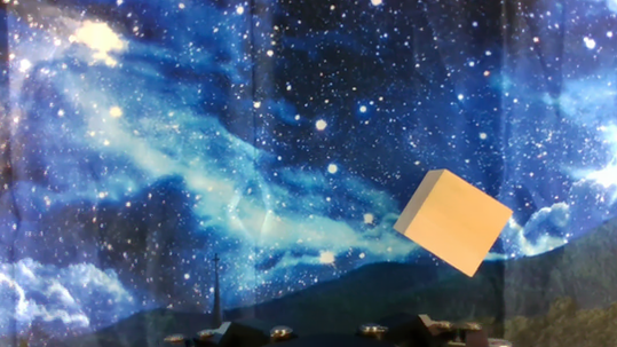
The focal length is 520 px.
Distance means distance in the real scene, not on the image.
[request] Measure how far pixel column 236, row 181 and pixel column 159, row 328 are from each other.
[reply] around 13.8 centimeters
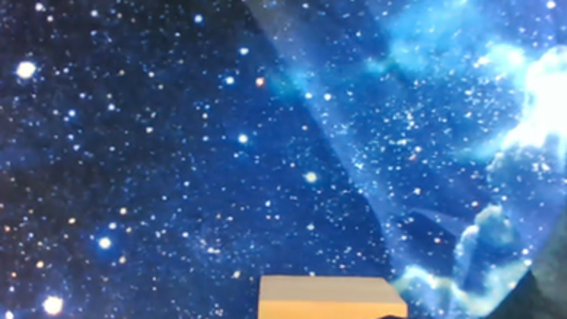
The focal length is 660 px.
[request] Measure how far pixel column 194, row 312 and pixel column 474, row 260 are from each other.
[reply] around 13.7 centimeters
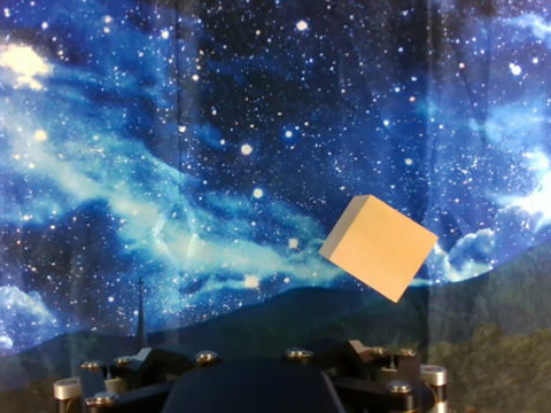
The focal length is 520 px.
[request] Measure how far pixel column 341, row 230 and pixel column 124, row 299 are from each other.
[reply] around 18.8 centimeters
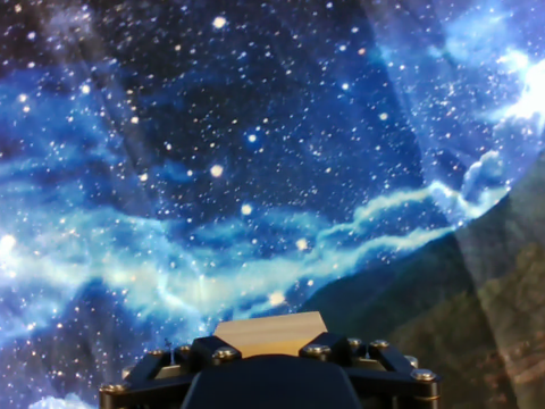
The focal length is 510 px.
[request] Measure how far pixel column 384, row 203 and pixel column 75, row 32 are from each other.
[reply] around 26.7 centimeters
